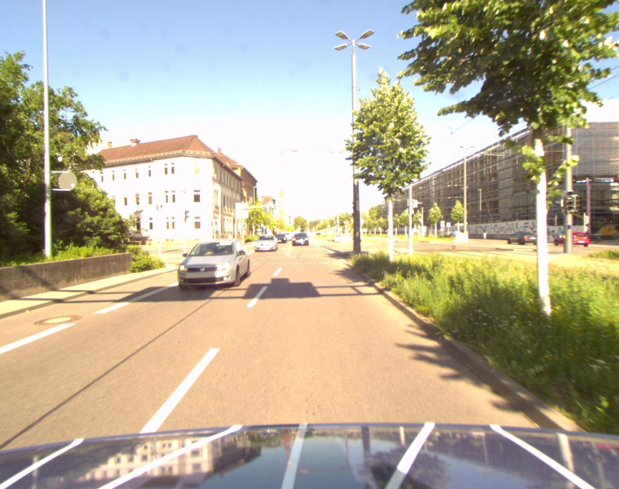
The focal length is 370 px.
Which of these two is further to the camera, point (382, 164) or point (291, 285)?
point (382, 164)

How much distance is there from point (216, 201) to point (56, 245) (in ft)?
137

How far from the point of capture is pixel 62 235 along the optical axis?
516 inches

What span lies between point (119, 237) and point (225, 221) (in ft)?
145

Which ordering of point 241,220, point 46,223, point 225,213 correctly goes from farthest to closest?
point 241,220
point 225,213
point 46,223

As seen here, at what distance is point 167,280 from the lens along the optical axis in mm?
14500

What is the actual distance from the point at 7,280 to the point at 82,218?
520 centimetres

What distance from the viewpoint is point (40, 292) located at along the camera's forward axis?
10050 millimetres

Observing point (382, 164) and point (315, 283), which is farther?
point (382, 164)

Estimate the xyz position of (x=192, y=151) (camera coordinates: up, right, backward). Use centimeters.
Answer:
(1244, -1583, -4962)

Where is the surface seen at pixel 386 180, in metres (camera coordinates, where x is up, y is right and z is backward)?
(2.50, 2.97, -14.61)

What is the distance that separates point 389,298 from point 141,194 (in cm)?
5218

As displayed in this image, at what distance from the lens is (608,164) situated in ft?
194

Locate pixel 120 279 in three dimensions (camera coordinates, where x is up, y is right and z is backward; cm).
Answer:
(-130, -716, -1404)

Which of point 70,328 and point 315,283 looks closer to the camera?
point 70,328

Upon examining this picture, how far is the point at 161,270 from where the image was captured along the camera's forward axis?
17.8 m

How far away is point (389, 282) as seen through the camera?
980cm

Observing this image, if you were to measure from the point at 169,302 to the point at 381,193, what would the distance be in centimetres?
884

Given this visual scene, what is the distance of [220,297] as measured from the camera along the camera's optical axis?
400 inches

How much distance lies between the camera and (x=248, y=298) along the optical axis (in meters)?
9.81

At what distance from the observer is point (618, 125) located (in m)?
58.6

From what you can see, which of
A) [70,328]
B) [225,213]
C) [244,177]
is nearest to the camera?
[70,328]

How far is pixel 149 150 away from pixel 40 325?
53482 millimetres
